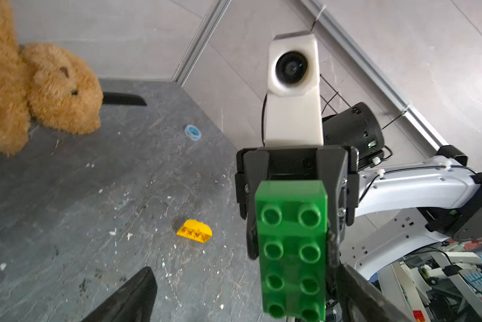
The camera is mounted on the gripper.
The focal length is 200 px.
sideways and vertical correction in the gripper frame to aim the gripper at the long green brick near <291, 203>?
Move 0.019 meters right and 0.037 meters up.
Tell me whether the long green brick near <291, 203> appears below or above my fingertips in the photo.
In the photo, the long green brick near <291, 203> is above the fingertips.
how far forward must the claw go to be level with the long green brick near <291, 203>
0.008 meters from the fingertips.
